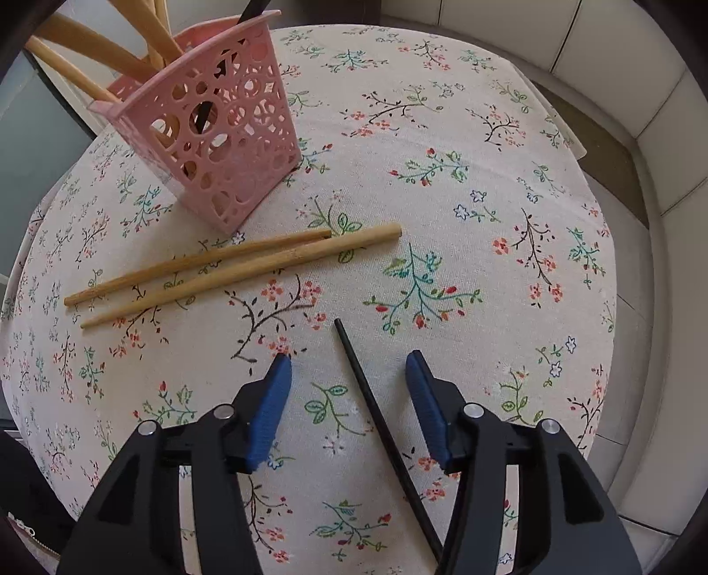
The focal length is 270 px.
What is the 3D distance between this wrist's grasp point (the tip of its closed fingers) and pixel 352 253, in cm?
5.6

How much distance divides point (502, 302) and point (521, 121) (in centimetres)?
16.7

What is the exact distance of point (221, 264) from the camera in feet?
0.452

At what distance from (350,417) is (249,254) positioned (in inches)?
3.80

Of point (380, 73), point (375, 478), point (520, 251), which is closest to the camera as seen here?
point (375, 478)

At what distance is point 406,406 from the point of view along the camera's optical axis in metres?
0.115

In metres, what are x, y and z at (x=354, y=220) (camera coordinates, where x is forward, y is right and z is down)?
(0.140, 0.003, -0.037)

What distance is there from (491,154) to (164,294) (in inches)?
8.96

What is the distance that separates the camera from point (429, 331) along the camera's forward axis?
0.406 ft

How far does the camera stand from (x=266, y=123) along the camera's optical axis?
0.109 meters

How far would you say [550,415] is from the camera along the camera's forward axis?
0.107 m

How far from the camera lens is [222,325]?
0.422 ft

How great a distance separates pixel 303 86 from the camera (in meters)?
0.176

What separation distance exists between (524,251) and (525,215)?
2.6 cm

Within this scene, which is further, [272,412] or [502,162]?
[502,162]

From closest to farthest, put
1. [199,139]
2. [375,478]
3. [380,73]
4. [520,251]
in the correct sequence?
[199,139] < [375,478] < [520,251] < [380,73]

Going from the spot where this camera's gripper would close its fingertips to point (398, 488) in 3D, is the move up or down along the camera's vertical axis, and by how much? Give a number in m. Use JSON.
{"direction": "down", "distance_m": 0.057}

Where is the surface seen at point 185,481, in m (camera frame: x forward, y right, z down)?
(0.106, -0.093, 0.108)

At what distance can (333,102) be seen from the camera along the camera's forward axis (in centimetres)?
16.9

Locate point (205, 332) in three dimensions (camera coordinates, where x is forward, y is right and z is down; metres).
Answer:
(0.128, -0.075, 0.021)

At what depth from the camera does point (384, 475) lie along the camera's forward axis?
106 millimetres

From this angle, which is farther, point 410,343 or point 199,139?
point 410,343

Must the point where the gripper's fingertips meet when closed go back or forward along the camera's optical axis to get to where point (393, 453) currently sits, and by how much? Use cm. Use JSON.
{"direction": "back", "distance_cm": 2.0}

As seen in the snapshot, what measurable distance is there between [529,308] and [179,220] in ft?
0.707

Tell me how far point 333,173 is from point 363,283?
0.070 meters

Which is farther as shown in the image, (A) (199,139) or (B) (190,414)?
(B) (190,414)

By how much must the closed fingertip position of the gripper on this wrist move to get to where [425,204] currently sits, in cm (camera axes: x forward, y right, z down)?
(1.2, 4.1, -8.5)
